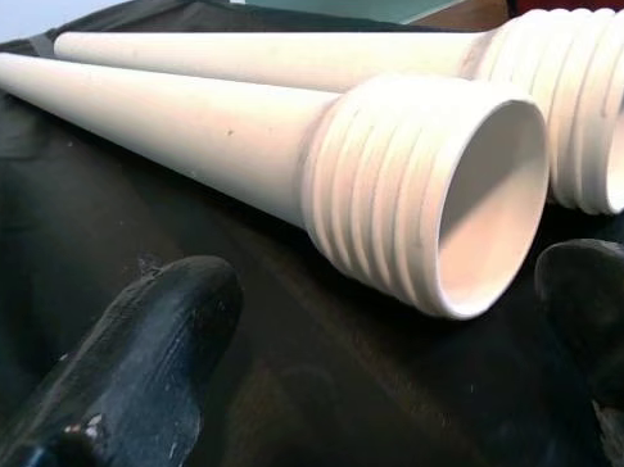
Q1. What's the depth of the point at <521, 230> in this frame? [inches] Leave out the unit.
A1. 4.8

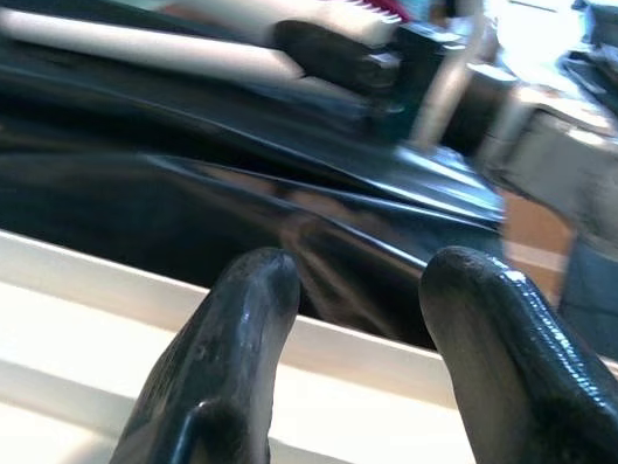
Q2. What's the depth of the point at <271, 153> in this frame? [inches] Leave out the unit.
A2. 12.0

